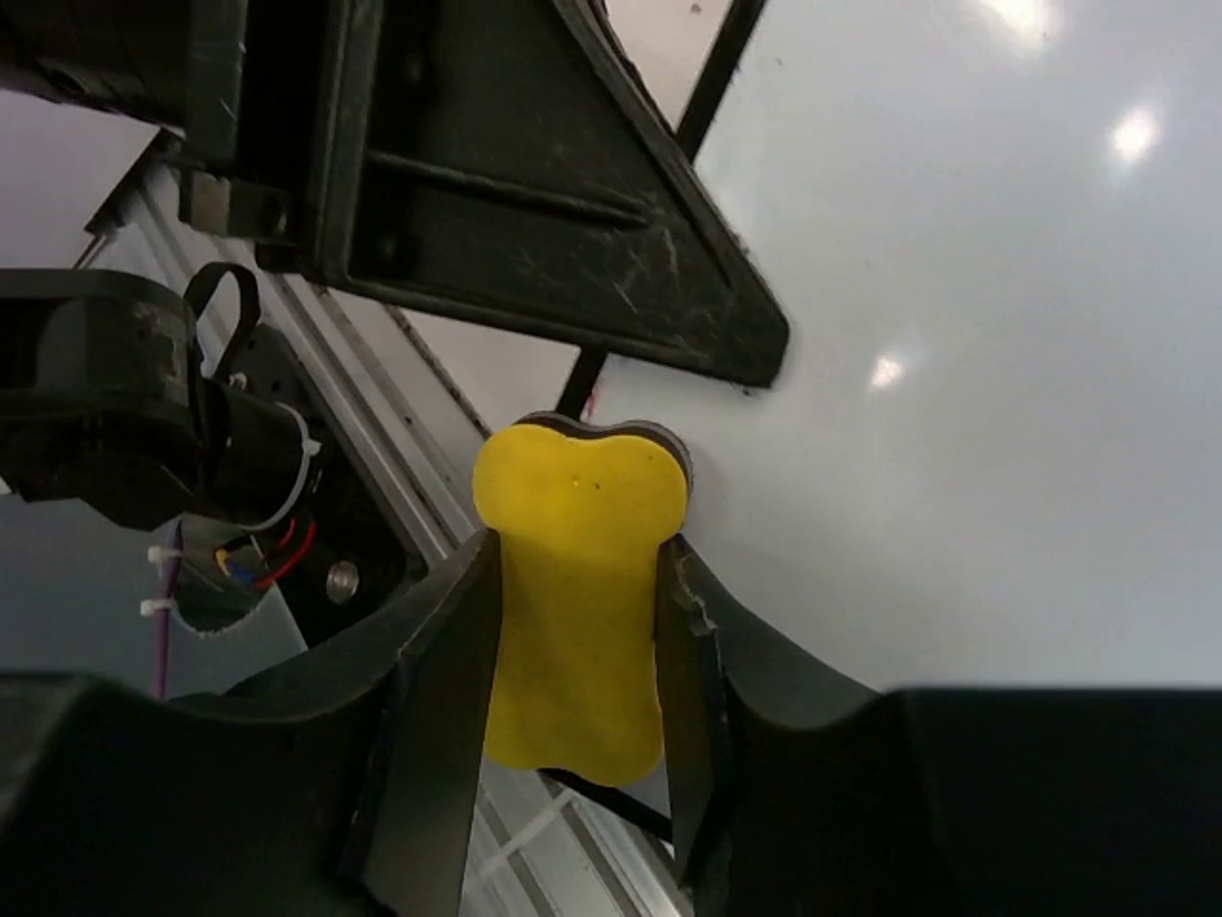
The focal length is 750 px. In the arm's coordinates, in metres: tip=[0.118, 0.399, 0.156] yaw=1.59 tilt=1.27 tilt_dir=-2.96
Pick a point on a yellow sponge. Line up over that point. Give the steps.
Yellow sponge: pixel (575, 575)
Going straight down, the gripper lands at: (579, 553)
Gap right in the image ≈ 0.003 m
Gap up in the image ≈ -0.006 m
Image right, in the arm's axes = (cos(yaw), sin(yaw)) = (cos(1.59), sin(1.59)) = (-0.019, 1.000)
Image up, in the arm's axes = (-sin(yaw), cos(yaw)) = (-1.000, -0.019)
Move = gap right × image right + gap up × image up = 0.003 × (-0.019, 1.000) + (-0.006) × (-1.000, -0.019) = (0.006, 0.003) m
Goal = tip + move = (0.118, 0.399) + (0.006, 0.003) = (0.124, 0.402) m
Distance to move = √(0.006² + 0.003²) = 0.007 m
Lined up before the move (within 0.02 m)? 0.007 < 0.02, so yes
